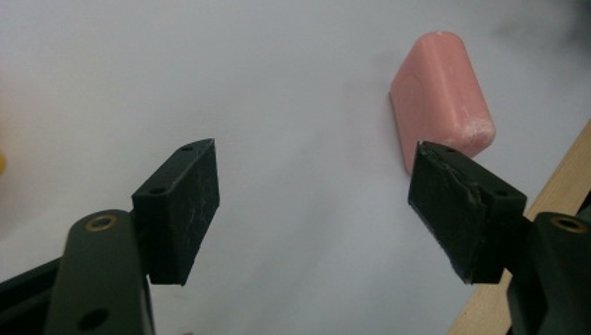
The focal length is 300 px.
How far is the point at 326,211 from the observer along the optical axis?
18.1 cm

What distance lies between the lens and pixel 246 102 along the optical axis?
0.688 feet

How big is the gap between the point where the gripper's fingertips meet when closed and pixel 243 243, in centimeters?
8.4

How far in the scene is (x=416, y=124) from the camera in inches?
7.18

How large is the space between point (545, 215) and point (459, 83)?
0.113m

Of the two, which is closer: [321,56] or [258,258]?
[258,258]

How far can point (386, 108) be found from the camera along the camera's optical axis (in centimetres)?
21.9

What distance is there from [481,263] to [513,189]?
0.065 ft

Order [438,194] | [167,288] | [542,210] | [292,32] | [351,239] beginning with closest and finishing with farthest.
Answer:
1. [438,194]
2. [167,288]
3. [351,239]
4. [542,210]
5. [292,32]

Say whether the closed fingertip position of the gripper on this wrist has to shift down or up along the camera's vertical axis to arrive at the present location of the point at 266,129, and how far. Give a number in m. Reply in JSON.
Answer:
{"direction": "up", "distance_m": 0.021}

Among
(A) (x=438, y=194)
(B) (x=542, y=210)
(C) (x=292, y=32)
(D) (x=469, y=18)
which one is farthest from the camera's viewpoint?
(D) (x=469, y=18)

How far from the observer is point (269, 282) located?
0.528ft

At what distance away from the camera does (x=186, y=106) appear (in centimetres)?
20.4

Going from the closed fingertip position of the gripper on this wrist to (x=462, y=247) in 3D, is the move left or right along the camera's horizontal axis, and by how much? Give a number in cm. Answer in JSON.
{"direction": "right", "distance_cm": 3.9}

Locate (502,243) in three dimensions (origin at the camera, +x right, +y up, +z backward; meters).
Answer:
(0.050, -0.018, -0.073)

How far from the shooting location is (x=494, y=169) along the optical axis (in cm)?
20.7

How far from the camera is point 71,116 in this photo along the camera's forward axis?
19.2cm

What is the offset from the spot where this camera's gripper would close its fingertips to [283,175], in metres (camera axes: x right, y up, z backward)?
(-0.012, -0.009, -0.081)

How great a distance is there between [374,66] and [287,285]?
0.172 m

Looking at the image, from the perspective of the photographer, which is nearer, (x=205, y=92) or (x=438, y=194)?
(x=438, y=194)

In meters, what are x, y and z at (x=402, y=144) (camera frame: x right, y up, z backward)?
(0.071, 0.016, -0.202)

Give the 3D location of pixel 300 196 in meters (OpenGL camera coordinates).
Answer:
(0.003, -0.017, -0.184)

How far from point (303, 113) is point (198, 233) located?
0.137m

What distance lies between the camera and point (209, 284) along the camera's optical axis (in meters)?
0.158

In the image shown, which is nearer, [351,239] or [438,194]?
[438,194]

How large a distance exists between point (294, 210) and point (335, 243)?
0.099 ft

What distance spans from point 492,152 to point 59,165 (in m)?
0.282
